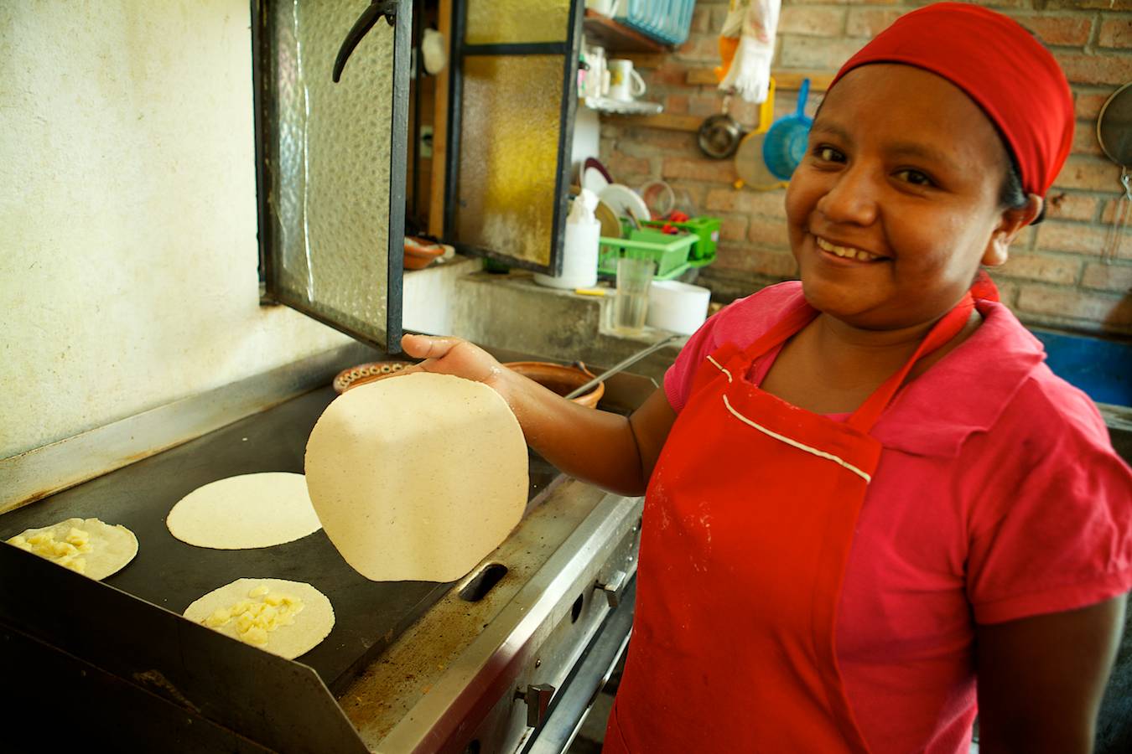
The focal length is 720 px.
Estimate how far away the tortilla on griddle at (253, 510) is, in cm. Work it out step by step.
Opposite edges: (165, 525), (311, 501)
Actual size ≈ 25.4 cm
Size in the image = √((311 - 165)² + (525 - 501)²) = 148 px
Depth = focal length × actual size / size in the image = 720 × 25.4 / 148 = 123.6 cm
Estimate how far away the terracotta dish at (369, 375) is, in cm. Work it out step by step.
Opposite edges: (333, 388), (415, 363)
Actual size ≈ 21.7 cm
Size in the image = √((415 - 333)² + (388 - 363)²) = 86 px
Depth = focal length × actual size / size in the image = 720 × 21.7 / 86 = 181.7 cm
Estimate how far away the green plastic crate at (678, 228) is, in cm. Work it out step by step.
Opposite edges: (638, 225), (719, 236)
Actual size ≈ 38.8 cm
Size in the image = √((719 - 638)² + (236 - 225)²) = 82 px
Depth = focal length × actual size / size in the image = 720 × 38.8 / 82 = 340.7 cm
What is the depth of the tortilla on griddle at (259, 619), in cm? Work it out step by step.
Opposite edges: (210, 592), (327, 637)
Actual size ≈ 17.2 cm
Size in the image = √((327 - 210)² + (637 - 592)²) = 125 px
Depth = focal length × actual size / size in the image = 720 × 17.2 / 125 = 99.1 cm
